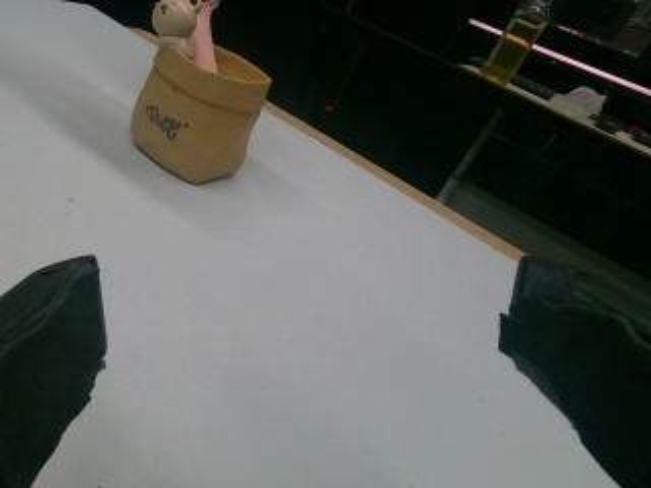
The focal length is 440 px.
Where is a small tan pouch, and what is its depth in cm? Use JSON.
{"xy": [198, 106], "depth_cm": 27.6}
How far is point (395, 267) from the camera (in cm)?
30.9
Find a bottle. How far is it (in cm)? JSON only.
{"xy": [527, 25], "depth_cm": 107.4}
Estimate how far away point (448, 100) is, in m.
1.534
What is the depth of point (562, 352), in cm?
7.3
